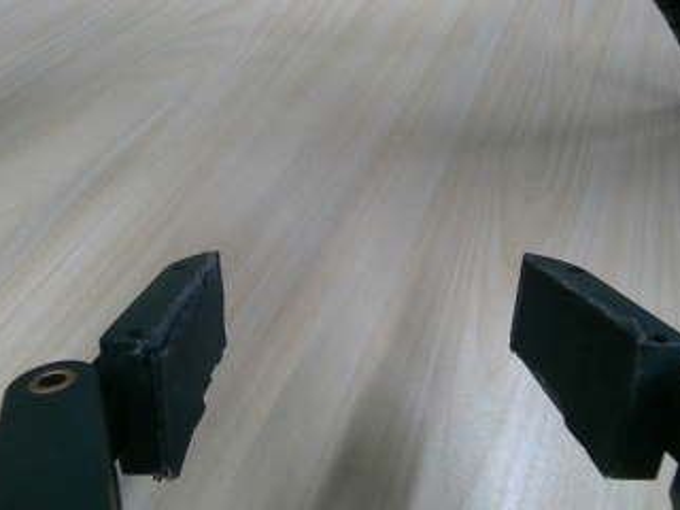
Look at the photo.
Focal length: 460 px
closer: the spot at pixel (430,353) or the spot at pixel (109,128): The spot at pixel (430,353).
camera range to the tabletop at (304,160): 7.5 in.
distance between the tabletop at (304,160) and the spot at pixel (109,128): 3.3 in.
